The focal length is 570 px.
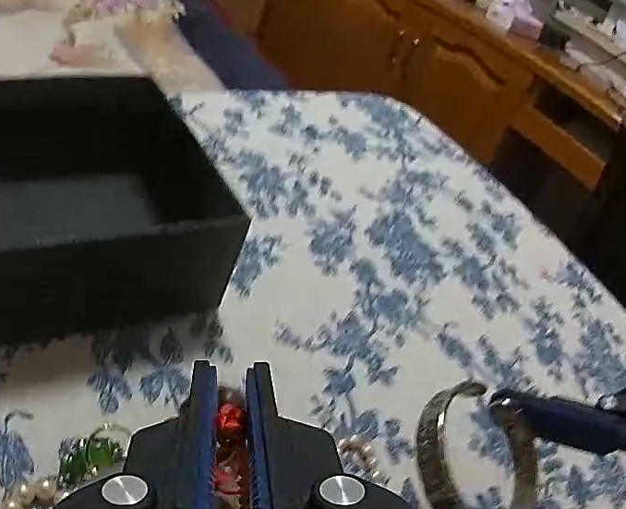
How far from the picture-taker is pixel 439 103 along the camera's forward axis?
1.488m

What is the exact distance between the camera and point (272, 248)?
314 mm

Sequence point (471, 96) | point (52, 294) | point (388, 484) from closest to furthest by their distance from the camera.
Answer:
point (52, 294)
point (388, 484)
point (471, 96)

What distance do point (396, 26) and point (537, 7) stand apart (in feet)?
1.503

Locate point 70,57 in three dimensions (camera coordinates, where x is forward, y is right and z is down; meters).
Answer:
(1.002, -0.471, -0.392)

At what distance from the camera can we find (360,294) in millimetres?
311

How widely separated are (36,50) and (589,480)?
1137mm

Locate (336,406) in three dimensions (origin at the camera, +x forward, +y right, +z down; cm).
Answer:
(24.8, 1.2, 6.8)

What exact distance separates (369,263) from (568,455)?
16.0 cm

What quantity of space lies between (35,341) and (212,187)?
0.336ft

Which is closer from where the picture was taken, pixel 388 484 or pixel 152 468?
pixel 152 468

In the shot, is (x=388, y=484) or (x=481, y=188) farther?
(x=481, y=188)

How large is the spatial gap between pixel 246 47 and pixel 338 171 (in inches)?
38.39

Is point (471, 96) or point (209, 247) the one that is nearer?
point (209, 247)

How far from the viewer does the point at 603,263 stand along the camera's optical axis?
0.826 meters

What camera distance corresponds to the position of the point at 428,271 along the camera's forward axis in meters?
0.349

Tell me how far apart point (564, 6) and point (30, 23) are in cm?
155.2

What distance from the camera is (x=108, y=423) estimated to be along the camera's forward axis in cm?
20.0

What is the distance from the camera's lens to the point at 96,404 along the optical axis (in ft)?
0.672

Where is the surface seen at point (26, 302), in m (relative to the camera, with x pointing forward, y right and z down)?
(0.193, -0.107, 0.019)

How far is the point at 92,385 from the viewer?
8.26 inches

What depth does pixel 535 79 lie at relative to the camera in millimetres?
1273

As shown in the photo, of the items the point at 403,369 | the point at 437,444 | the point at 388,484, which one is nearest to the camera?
the point at 437,444
